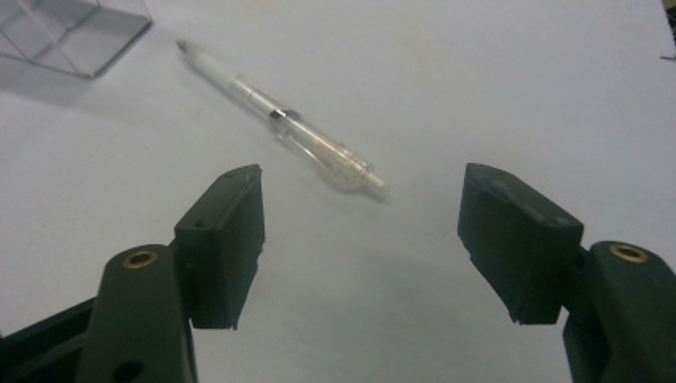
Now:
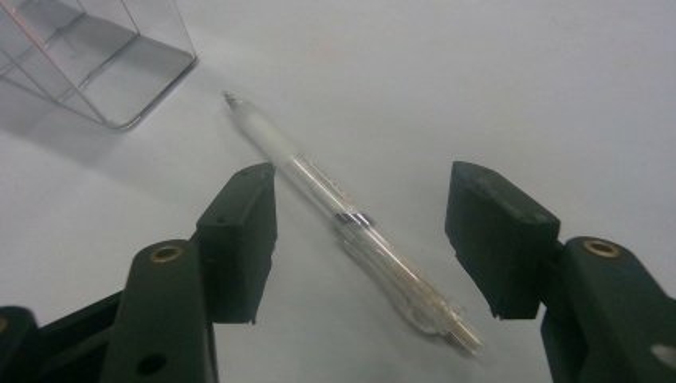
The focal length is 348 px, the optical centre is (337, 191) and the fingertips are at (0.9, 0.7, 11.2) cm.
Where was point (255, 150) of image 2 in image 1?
[207, 82]
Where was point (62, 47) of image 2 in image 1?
[42, 16]
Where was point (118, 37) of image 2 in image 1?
[81, 9]
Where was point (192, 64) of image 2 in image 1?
[148, 25]
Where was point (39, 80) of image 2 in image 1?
[18, 44]
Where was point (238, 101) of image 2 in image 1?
[188, 44]
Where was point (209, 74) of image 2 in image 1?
[163, 31]
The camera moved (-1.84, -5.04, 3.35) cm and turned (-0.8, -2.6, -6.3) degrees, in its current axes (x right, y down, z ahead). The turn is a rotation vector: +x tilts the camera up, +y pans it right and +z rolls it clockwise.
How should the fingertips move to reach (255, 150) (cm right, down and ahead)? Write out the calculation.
Match in image 1: (207, 82)
Lens distortion: small
Without the rotation = (207, 82) rotated by (0.8, 2.6, 6.3) degrees = (237, 66)
Disparity in y = 66 − 150 = -84 px
Pixels from centre = 66 − 191 = -125 px
Depth = (focal length × move down − pixels from centre × move ahead) ÷ disparity = (348 × (-5.04) − (-125) × 3.35) ÷ (-84) = (-1753.92 − (-418.75)) ÷ (-84) = -1335.17 ÷ (-84) = 15.9 cm
Right of the camera = (x − centre x) × depth ÷ focal length = (255 − 337) × 15.9 ÷ 348 = -3.7 cm
Down from the camera = (y − centre y) × depth ÷ focal length = (150 − 191) × 15.9 ÷ 348 = -1.9 cm
Offset = (right, down, depth) − fingertips = (-3.7, -1.9, 15.9) − (0.9, 0.7, 11.2) = (-4.6, -2.6, 4.7) cm
Between the fingers? no
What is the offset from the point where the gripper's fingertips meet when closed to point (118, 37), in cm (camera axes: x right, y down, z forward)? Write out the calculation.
Match in image 1: (81, 9)
Lens distortion: small
Without the rotation = (81, 9) rotated by (0.8, 2.6, 6.3) degrees = (124, -17)
Disparity in y = -17 − 37 = -54 px
Pixels from centre = -17 − 191 = -208 px
Depth = (focal length × move down − pixels from centre × move ahead) ÷ disparity = (348 × (-5.04) − (-208) × 3.35) ÷ (-54) = (-1753.92 − (-696.8)) ÷ (-54) = -1057.12 ÷ (-54) = 19.6 cm
Right of the camera = (x − centre x) × depth ÷ focal length = (118 − 337) × 19.6 ÷ 348 = -12.3 cm
Down from the camera = (y − centre y) × depth ÷ focal length = (37 − 191) × 19.6 ÷ 348 = -8.7 cm
Offset = (right, down, depth) − fingertips = (-12.3, -8.7, 19.6) − (0.9, 0.7, 11.2) = (-13.2, -9.4, 8.4) cm
Between the fingers? no
